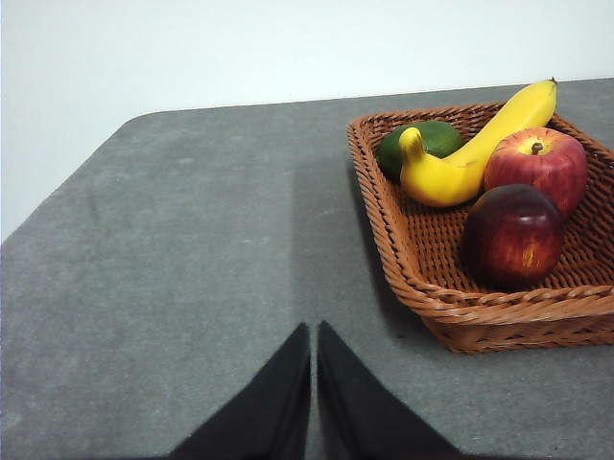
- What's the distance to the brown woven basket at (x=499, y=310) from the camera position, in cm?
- 20.6 centimeters.
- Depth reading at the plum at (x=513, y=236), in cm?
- 25.7 centimeters.
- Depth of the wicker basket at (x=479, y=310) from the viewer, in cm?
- 20.6 centimeters.
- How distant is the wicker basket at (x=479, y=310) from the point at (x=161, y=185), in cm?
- 37.1 centimeters.
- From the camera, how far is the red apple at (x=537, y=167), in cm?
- 30.3 centimeters.
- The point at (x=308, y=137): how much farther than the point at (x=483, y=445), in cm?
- 35.9 centimeters.
